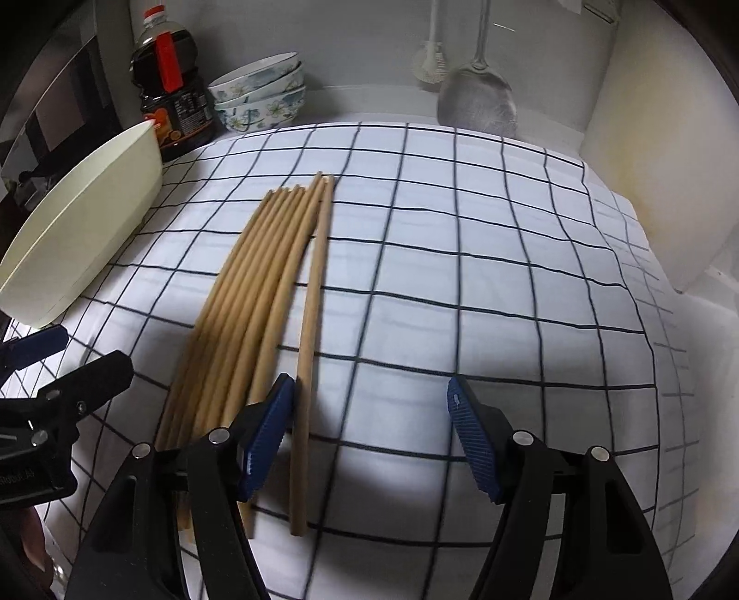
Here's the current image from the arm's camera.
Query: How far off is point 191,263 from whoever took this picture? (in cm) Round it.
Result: 17 cm
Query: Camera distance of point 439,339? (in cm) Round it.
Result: 14 cm
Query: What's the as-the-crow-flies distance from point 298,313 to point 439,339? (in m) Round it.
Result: 0.07 m
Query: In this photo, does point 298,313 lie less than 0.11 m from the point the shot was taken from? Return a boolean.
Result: False
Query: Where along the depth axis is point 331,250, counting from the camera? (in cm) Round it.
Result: 17 cm
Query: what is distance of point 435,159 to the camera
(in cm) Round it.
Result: 22 cm
